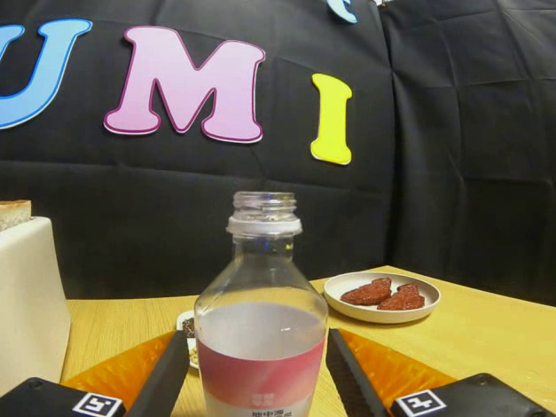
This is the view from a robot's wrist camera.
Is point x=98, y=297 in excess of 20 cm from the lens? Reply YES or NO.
YES.

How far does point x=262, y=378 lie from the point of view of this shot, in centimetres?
Approximately 10.2 cm.

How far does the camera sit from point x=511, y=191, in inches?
Approximately 28.7 in.

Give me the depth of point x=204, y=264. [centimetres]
Approximately 57.3 cm.

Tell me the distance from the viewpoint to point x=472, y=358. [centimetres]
Approximately 24.2 cm.

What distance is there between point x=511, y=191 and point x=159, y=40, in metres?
Approximately 1.105 m.

